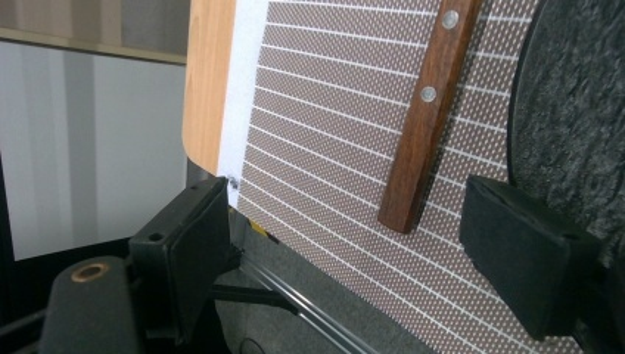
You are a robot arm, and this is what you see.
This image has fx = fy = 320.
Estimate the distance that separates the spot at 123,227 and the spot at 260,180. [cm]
It's about 123.6 cm.

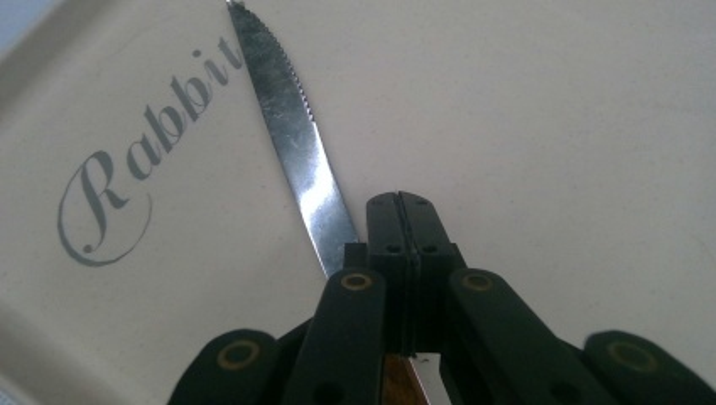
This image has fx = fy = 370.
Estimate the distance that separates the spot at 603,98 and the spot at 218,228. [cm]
It's about 14.1 cm.

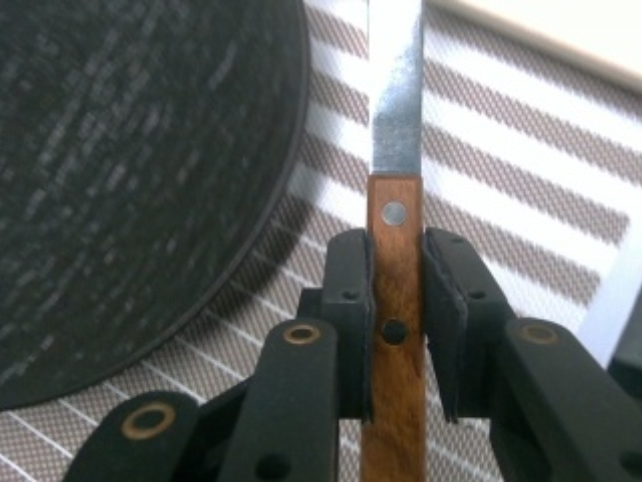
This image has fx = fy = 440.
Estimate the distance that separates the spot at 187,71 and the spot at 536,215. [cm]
It's about 13.2 cm.

